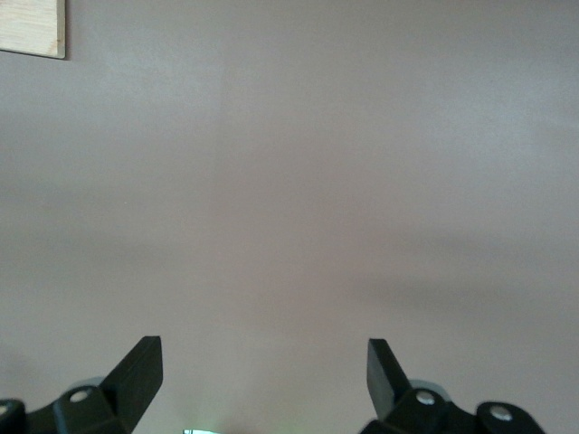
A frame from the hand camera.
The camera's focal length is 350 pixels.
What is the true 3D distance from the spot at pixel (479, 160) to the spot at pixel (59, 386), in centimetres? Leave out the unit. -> 82.8
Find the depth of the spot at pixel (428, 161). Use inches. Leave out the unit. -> 20.6
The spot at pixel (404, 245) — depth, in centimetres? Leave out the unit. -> 55.4
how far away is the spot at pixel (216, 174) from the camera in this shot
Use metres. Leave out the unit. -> 0.543
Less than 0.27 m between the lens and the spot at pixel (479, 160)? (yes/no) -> No.
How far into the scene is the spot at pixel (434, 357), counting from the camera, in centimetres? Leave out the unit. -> 59.5
